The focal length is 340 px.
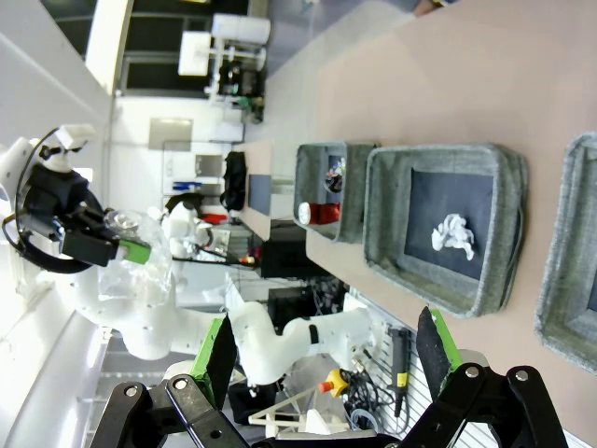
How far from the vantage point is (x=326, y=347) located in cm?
94.0

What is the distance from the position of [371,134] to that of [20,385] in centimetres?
271.1

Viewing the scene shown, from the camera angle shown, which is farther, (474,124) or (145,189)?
(145,189)

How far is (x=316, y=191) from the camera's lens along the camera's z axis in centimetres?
96.7

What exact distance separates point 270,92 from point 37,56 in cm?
318.7

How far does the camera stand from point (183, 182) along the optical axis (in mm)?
5795

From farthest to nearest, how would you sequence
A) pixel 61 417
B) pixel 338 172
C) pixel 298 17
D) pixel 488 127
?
1. pixel 298 17
2. pixel 61 417
3. pixel 338 172
4. pixel 488 127

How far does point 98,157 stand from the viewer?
4.69 m

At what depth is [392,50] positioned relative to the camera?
638 millimetres

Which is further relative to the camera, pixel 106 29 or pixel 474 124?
pixel 106 29

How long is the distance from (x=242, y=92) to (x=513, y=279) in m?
5.02

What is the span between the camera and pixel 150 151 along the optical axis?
5594mm

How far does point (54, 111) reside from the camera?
268.9cm

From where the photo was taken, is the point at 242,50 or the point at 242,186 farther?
the point at 242,50

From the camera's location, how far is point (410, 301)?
24.26 inches

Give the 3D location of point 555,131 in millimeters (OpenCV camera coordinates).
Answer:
(323, -127, 325)

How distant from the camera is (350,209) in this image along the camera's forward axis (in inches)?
27.64

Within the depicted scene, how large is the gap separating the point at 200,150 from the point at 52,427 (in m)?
4.94

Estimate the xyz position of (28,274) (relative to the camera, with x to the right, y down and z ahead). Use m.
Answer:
(-2.155, 0.338, 2.130)

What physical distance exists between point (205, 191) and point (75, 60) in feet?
10.63

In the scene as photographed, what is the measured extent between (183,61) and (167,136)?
1.40m

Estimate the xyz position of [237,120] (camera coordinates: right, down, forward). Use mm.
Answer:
(-1072, -2027, 5927)

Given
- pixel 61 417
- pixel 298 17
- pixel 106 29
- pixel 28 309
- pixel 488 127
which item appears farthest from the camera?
pixel 106 29
